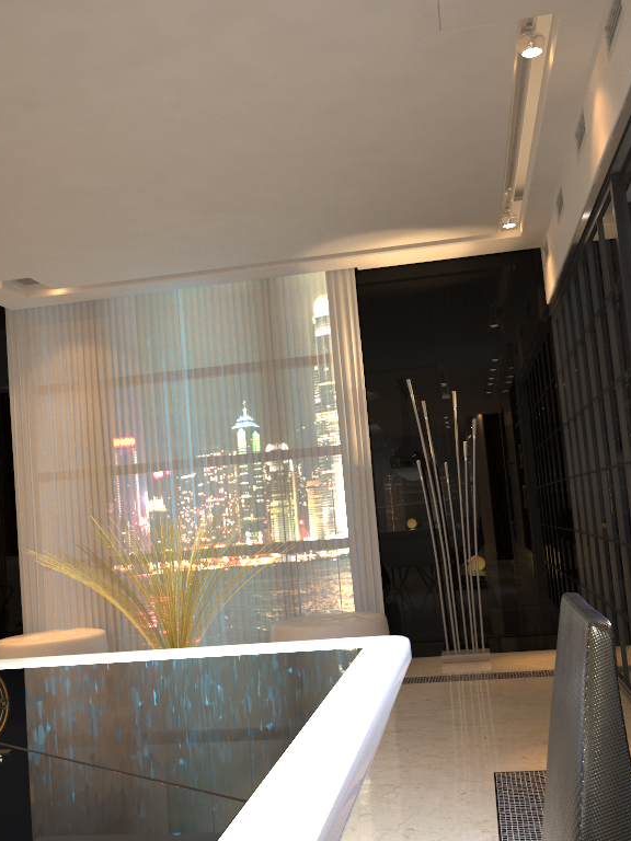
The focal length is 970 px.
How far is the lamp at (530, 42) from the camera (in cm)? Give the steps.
Endpoints: (523, 28), (543, 52)
True span: about 11.9 cm
Span in the image = sqrt((543 - 523)^2 + (52 - 28)^2) = 31 px
Distance = focal length * true span / span in the image = 970 * 11.9 / 31 = 372.4 cm
